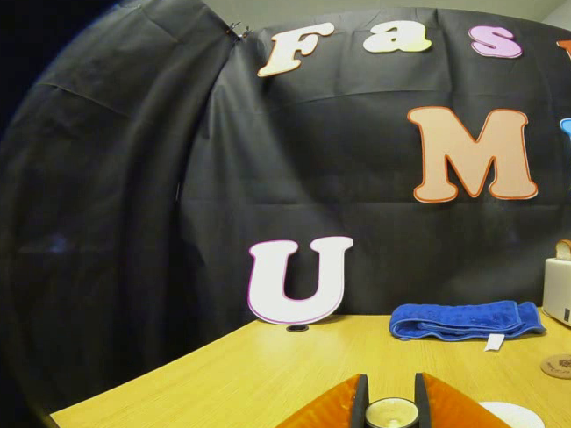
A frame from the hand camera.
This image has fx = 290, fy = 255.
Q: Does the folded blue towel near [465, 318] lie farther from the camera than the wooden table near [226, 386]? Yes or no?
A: yes
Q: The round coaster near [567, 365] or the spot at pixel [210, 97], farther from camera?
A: Looking at the round coaster near [567, 365] and the spot at pixel [210, 97], the one further back is the spot at pixel [210, 97].
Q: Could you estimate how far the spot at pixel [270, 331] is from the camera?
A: The scene depth at the spot at pixel [270, 331] is 652mm.
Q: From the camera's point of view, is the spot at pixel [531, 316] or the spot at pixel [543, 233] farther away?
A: In terms of distance to the camera, between the spot at pixel [543, 233] and the spot at pixel [531, 316] the larger belongs to the spot at pixel [543, 233].
